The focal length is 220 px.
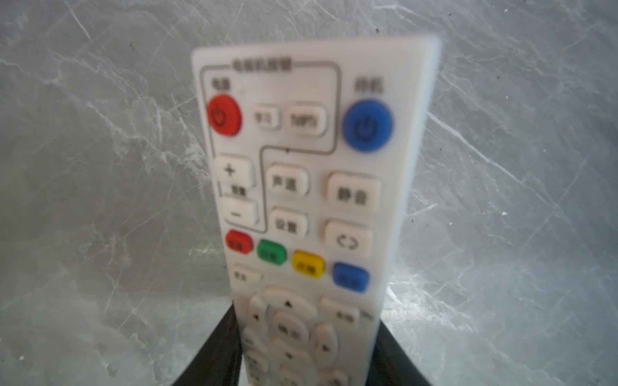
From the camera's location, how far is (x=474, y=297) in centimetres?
14.0

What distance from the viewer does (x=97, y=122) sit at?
0.130m

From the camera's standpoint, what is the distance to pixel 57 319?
0.428ft

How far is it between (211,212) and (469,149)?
168 millimetres

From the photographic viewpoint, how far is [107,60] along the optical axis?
0.130 meters

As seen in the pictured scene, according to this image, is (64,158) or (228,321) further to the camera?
(64,158)

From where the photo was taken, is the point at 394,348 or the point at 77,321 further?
the point at 77,321

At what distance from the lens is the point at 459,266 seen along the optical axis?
0.458ft

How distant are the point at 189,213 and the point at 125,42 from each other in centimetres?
10.4

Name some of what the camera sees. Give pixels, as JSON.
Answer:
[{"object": "remote control", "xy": [301, 168]}]

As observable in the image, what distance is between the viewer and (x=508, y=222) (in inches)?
5.53

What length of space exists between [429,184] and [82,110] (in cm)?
21.8

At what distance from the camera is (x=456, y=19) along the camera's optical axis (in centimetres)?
13.8

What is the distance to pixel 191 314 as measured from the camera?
133mm

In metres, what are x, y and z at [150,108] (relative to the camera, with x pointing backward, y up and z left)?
(-0.131, 0.046, 0.091)

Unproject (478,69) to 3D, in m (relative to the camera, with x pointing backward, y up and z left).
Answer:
(-0.139, 0.072, -0.114)

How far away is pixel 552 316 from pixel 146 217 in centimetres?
26.7
